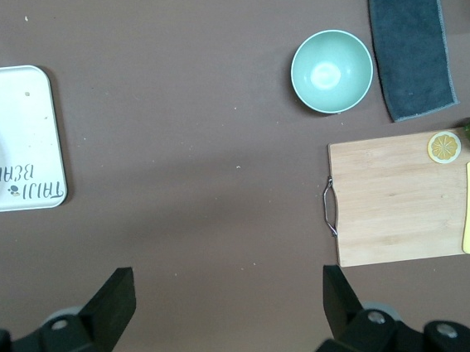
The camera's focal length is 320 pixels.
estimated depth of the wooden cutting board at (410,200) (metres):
0.59
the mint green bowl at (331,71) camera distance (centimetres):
56
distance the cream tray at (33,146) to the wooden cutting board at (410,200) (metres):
0.71
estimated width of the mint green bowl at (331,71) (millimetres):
130
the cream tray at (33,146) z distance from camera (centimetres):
59
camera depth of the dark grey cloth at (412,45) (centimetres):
56
